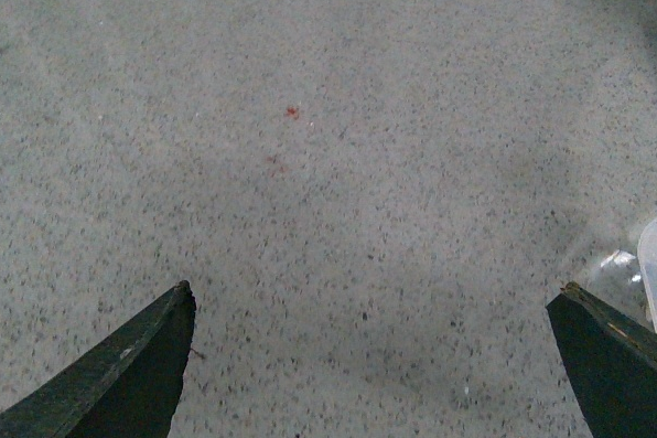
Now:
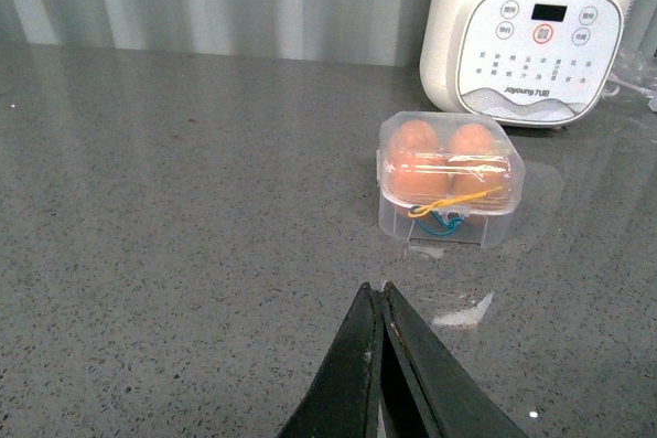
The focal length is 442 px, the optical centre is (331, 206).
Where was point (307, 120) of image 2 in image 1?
[478, 105]
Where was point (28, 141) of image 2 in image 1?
[51, 174]
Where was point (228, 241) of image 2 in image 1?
out of view
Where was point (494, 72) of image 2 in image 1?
out of view
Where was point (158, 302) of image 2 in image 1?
out of view
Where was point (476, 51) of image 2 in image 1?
out of view
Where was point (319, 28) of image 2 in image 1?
out of view
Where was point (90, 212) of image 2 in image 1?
hidden
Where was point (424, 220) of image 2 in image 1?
out of view
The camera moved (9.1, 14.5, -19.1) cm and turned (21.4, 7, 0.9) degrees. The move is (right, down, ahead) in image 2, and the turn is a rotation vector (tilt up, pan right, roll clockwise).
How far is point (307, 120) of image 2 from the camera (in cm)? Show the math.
Same point in image 1: (478, 105)
Lens distortion: small
With the camera's turn undone = (478, 105) rotated by (-21.4, -7, -0.9) degrees = (418, 271)
Disparity in y = 271 - 120 = 151 px
Pixels from centre = 271 - 206 = 65 px
Depth = (focal length * move down - pixels from centre * move ahead) / disparity = (442 * 14.5 - 65 * (-19.1)) / 151 = (6409 - (-1241.5)) / 151 = 7650.5 / 151 = 50.7 cm
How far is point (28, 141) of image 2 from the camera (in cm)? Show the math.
Same point in image 1: (51, 174)
Lens distortion: small
With the camera's turn undone = (51, 174) rotated by (-21.4, -7, -0.9) degrees = (-48, 354)
Disparity in y = 354 - 141 = 213 px
Pixels from centre = 354 - 206 = 148 px
Depth = (focal length * move down - pixels from centre * move ahead) / disparity = (442 * 14.5 - 148 * (-19.1)) / 213 = (6409 - (-2826.8)) / 213 = 9235.8 / 213 = 43.4 cm
